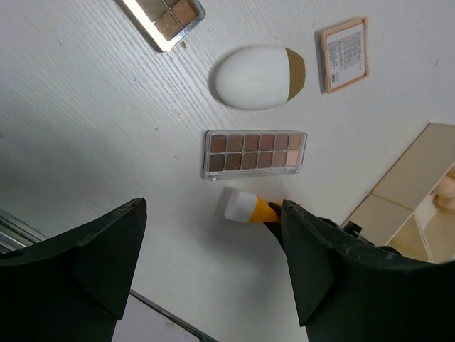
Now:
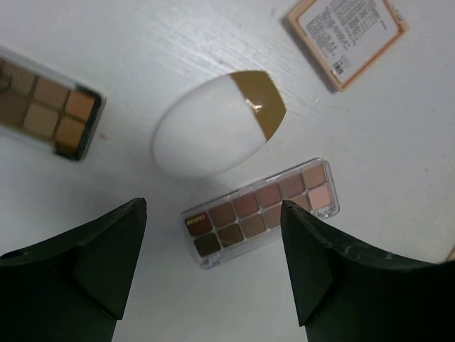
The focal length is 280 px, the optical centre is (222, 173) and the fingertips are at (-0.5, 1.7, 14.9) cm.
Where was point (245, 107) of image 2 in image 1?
[287, 73]
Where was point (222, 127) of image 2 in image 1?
[270, 79]
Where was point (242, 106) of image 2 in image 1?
[286, 72]
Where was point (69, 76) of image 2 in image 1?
out of view
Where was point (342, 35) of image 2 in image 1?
[341, 60]
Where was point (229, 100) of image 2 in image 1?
[280, 63]
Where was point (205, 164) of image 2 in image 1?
[246, 99]
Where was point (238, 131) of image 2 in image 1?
[276, 87]
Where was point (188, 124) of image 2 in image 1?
[249, 66]
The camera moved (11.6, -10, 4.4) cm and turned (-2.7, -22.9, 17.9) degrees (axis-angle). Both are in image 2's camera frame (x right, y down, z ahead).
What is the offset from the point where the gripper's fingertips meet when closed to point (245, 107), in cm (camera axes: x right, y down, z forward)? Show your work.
Same point in image 1: (287, 73)
Lens distortion: small
With the camera's turn undone = (287, 73) rotated by (2.7, 22.9, -17.9) degrees = (379, 1)
Shift in x = 379 - 245 = 134 px
Pixels from centre = 379 - 222 = 157 px
Depth = (focal length * move right - pixels from centre * move ahead) / shift = (280 * 11.6 - 157 * 4.4) / 134 = (3248 - 690.8) / 134 = 2557.2 / 134 = 19.1 cm
Right of the camera = (x - centre x) * depth / focal length = (245 - 222) * 19.1 / 280 = 1.6 cm
Down from the camera = (y - centre y) * depth / focal length = (107 - 173) * 19.1 / 280 = -4.5 cm
Offset = (right, down, depth) - fingertips = (1.6, -4.5, 19.1) - (-0.5, 1.7, 14.9) = (2.1, -6.2, 4.2) cm
Would closing now pinch that exact spot? no
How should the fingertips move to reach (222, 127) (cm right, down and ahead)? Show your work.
Same point in image 1: (270, 79)
Lens distortion: small
With the camera's turn undone = (270, 79) rotated by (2.7, 22.9, -17.9) degrees = (359, 18)
Shift in x = 359 - 222 = 137 px
Pixels from centre = 359 - 222 = 137 px
Depth = (focal length * move right - pixels from centre * move ahead) / shift = (280 * 11.6 - 137 * 4.4) / 137 = (3248 - 602.8) / 137 = 2645.2 / 137 = 19.3 cm
Right of the camera = (x - centre x) * depth / focal length = (222 - 222) * 19.3 / 280 = 0.0 cm
Down from the camera = (y - centre y) * depth / focal length = (127 - 173) * 19.3 / 280 = -3.2 cm
Offset = (right, down, depth) - fingertips = (0.0, -3.2, 19.3) - (-0.5, 1.7, 14.9) = (0.5, -4.9, 4.4) cm
Would closing now pinch that exact spot? no
